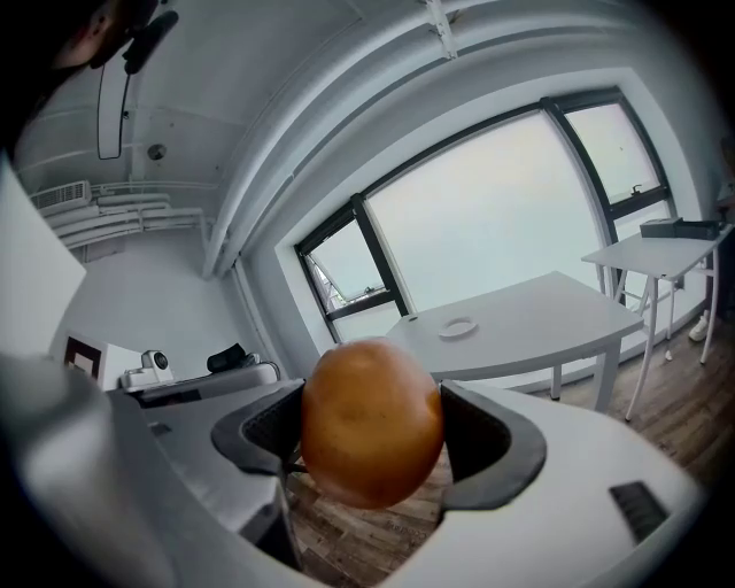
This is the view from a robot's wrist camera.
1. Give the pixel coordinates of the small white plate. Write "null" for anything that's not in the picture.
<456, 326>
2. From this vantage point, how far off is pixel <298, 224>?
1.338 m
3. Which one is less deep in the scene, pixel <295, 246> or pixel <447, 186>?
pixel <447, 186>
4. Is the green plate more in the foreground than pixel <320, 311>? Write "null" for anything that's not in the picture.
null
